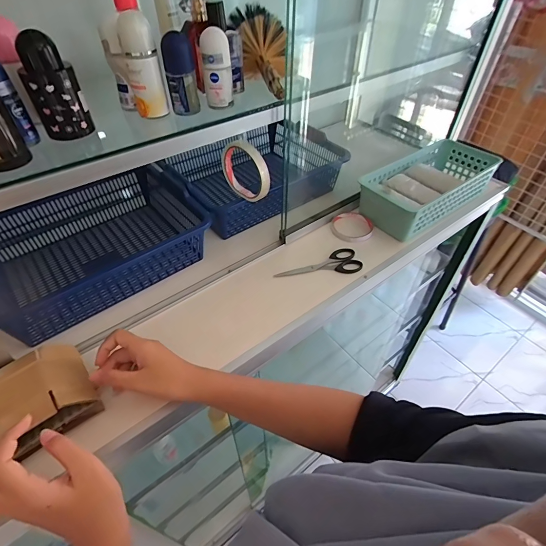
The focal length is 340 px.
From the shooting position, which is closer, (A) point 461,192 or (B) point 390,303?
(A) point 461,192

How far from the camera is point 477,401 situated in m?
1.53

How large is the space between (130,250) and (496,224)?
165.0cm

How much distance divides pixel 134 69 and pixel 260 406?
0.43 m

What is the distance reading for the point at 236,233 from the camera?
66.3cm

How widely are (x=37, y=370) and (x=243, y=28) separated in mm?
551

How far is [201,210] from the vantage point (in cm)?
57.2

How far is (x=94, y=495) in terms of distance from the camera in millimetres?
312

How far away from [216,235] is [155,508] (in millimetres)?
975

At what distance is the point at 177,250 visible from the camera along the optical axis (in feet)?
2.01

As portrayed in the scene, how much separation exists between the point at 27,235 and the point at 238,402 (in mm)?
513

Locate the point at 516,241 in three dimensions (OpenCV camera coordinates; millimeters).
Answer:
(1217, -157, 1685)

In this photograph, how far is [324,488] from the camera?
0.923 feet

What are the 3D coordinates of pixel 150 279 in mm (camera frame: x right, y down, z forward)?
(-207, 11, 572)

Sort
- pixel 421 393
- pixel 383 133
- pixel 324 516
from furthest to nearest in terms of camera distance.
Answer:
pixel 421 393 > pixel 383 133 > pixel 324 516

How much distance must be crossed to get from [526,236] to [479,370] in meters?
0.69

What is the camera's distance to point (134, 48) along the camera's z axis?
15.26 inches

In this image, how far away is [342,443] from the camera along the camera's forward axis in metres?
0.42

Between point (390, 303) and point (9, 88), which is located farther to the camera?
point (390, 303)

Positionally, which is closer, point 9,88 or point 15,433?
point 15,433

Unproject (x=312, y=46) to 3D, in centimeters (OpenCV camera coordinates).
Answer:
(22.4, -129.0, 192.3)

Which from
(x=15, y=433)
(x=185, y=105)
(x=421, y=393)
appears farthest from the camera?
(x=421, y=393)

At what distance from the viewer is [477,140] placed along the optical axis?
157.5 cm
